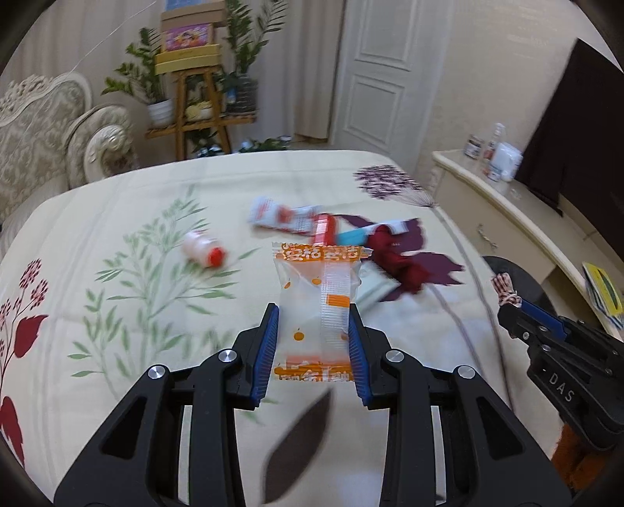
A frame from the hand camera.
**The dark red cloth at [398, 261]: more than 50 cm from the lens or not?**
no

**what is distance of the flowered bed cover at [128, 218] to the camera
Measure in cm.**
23.3 cm

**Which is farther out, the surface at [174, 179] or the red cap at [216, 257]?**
the surface at [174, 179]

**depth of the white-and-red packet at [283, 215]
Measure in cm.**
23.0 cm

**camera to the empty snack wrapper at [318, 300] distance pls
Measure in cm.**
12.2 cm

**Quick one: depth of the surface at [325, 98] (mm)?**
1747 mm

